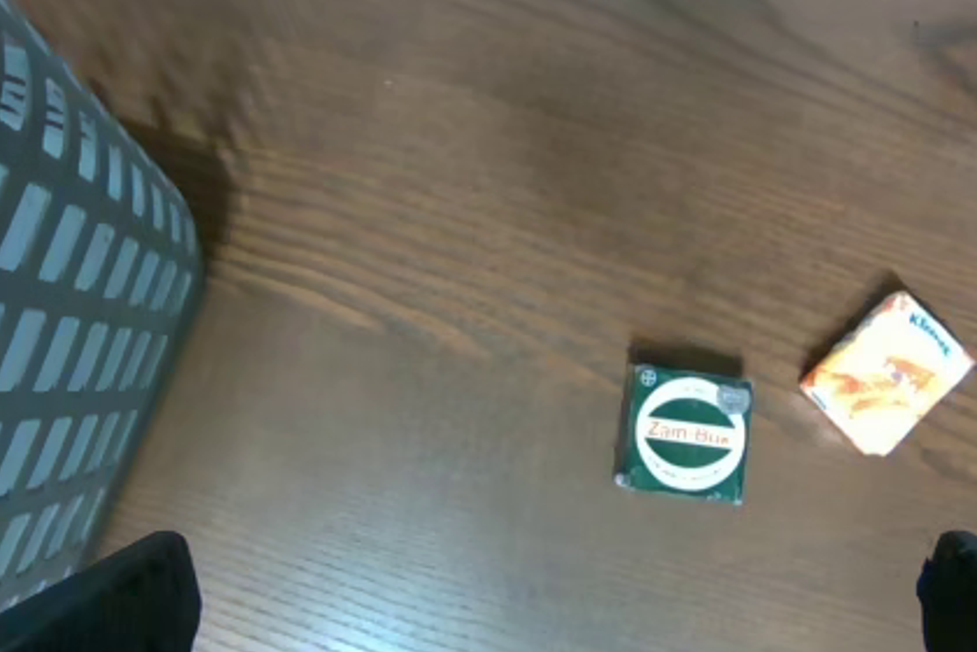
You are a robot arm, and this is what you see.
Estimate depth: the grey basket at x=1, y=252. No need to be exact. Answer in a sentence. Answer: The camera sees the grey basket at x=1, y=252 at a depth of 21cm.
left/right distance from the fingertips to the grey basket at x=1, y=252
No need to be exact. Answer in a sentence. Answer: To line the gripper up with the grey basket at x=1, y=252, it needs to move 15cm left.
